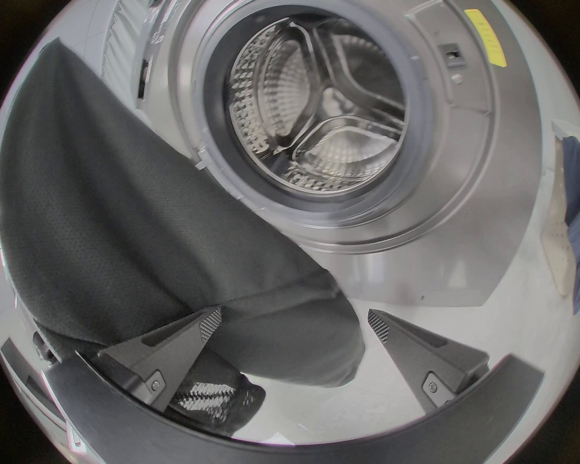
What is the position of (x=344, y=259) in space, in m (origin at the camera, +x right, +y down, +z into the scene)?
(0.106, 0.054, 0.299)

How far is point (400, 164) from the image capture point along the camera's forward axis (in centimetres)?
13.9

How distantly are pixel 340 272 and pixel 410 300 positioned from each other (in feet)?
0.577

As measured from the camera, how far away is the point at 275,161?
45.5cm

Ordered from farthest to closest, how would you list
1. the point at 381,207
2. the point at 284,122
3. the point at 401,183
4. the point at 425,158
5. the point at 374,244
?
the point at 284,122
the point at 374,244
the point at 381,207
the point at 401,183
the point at 425,158

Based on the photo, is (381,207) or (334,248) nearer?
(381,207)

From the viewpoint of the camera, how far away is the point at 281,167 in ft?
1.583

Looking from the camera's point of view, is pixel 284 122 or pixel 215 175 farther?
pixel 284 122

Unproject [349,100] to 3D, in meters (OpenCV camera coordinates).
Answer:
(0.147, -0.325, 0.304)

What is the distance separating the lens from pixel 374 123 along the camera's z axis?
0.322 m

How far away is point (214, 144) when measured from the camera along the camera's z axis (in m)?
0.244

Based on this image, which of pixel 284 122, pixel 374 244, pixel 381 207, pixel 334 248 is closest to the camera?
pixel 381 207

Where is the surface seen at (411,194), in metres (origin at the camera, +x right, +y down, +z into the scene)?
(0.140, -0.043, 0.152)

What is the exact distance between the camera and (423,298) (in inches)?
10.10

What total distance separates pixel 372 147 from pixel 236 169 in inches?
13.85

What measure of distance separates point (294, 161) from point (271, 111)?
0.611 ft

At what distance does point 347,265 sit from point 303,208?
0.148 metres

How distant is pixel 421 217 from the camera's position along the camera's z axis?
16.1cm

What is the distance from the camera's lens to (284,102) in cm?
38.6

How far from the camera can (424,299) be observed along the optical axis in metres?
0.256

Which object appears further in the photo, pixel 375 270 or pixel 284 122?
pixel 284 122

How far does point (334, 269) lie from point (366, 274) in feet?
0.240

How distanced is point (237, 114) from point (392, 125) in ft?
1.199
